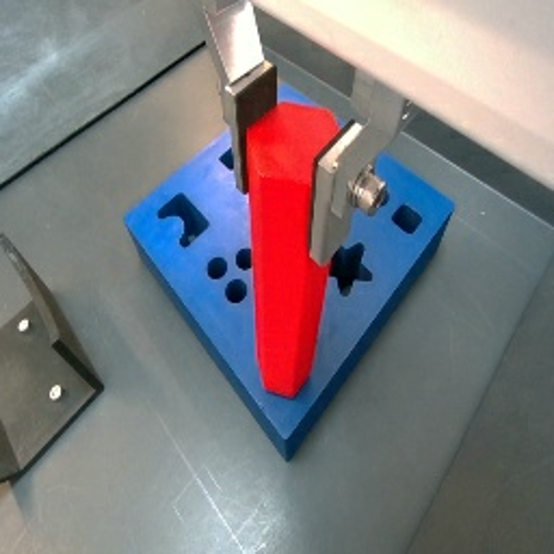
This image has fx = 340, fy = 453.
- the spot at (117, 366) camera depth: 322 millimetres
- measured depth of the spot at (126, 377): 317 millimetres
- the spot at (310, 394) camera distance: 248 millimetres
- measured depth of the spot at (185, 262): 308 millimetres
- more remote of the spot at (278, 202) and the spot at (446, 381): the spot at (446, 381)
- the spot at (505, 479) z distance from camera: 227 millimetres
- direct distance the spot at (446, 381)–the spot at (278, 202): 245 millimetres
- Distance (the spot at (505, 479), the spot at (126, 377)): 310 millimetres
